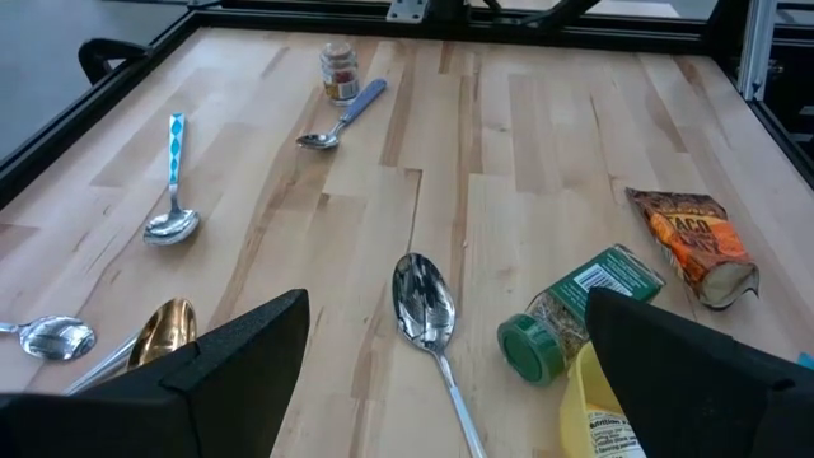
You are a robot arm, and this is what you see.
Imagine looking back at the camera from the far side of the scene. Would the orange snack packet @ (691, 228) be on your left or right compared to the green spice jar?
left
If the robot kept only the left half of the image, would the orange snack packet @ (691, 228) still be visible?
no
To turn away from the green spice jar, should the wrist camera pan right or left?
left
